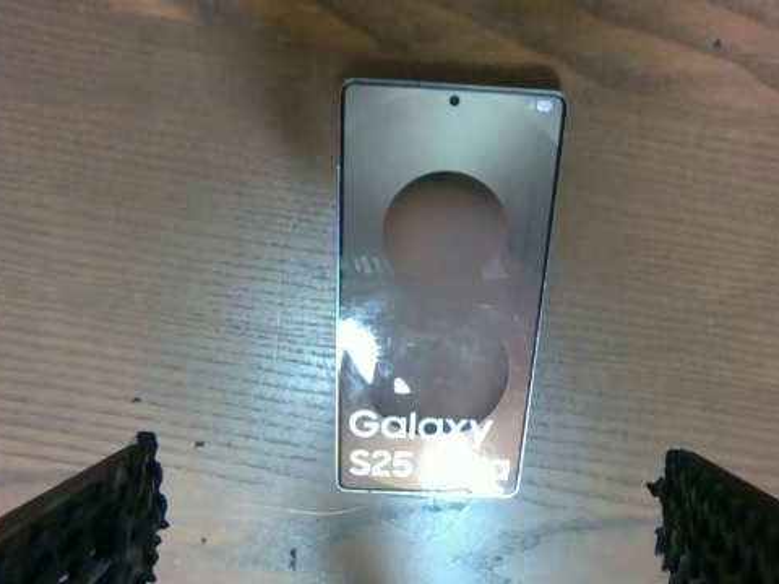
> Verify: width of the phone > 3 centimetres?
Yes.
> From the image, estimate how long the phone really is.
16.1 centimetres.
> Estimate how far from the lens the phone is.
18.1 centimetres.
